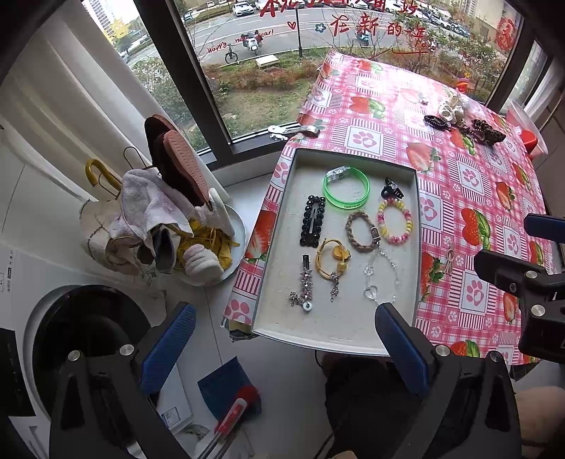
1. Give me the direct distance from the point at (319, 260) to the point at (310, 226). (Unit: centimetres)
5.3
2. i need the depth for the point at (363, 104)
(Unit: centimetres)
41.7
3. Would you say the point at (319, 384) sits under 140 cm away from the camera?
Yes
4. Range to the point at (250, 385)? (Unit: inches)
28.6
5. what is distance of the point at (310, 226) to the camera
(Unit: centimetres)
32.4
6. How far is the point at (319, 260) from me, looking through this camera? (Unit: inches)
12.2
